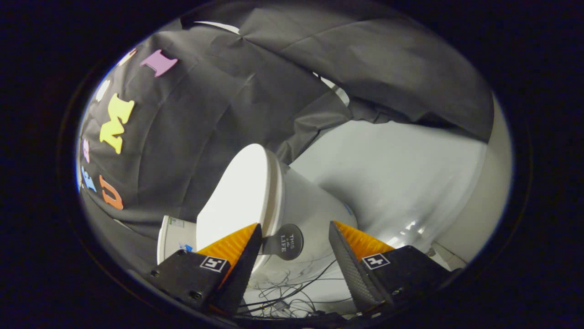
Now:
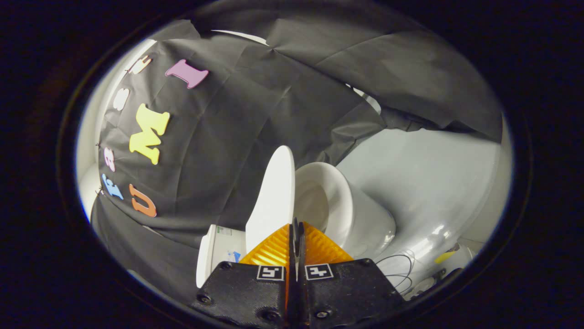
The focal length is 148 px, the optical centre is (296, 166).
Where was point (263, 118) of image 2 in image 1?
[223, 106]
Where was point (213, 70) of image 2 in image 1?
[183, 59]
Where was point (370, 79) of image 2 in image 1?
[336, 66]
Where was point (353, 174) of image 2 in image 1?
[316, 166]
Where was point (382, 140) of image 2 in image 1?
[347, 132]
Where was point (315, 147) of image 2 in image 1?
[276, 137]
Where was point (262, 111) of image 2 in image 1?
[223, 98]
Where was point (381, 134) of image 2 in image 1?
[346, 126]
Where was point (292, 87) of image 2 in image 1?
[256, 74]
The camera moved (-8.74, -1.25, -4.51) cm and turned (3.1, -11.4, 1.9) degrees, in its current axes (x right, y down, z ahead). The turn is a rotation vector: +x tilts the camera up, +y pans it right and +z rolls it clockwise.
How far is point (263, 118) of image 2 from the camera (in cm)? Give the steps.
In image 1: (223, 106)
Lens distortion: too large to triangulate
Depth by eye: about 88.6 cm
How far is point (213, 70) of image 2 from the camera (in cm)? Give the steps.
In image 1: (183, 59)
Lens distortion: too large to triangulate
Depth by eye: about 60.4 cm
